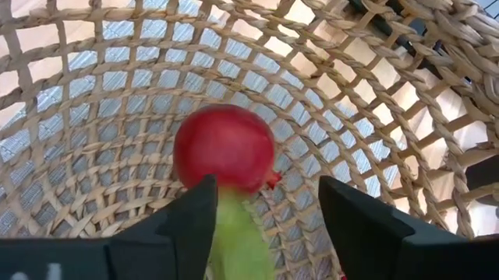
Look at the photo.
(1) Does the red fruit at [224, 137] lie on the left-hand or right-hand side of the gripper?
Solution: left
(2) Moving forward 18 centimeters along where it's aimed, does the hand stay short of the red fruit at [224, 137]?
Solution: nope
